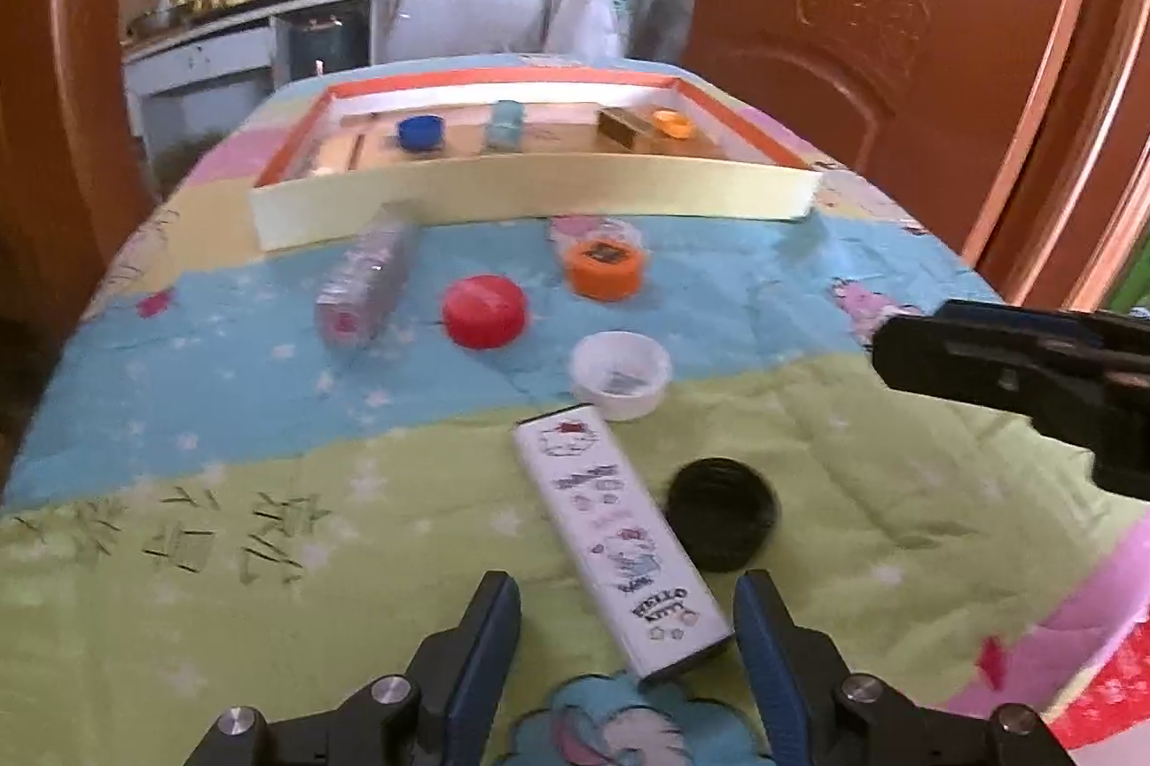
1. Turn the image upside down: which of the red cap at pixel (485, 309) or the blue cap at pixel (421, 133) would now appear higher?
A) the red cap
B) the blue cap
A) the red cap
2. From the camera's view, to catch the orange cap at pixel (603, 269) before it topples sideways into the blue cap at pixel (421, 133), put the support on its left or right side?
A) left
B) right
A) left
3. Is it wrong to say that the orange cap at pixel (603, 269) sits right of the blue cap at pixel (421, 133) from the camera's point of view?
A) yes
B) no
B) no
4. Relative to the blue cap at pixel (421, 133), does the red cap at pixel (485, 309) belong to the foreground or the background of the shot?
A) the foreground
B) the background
A) the foreground
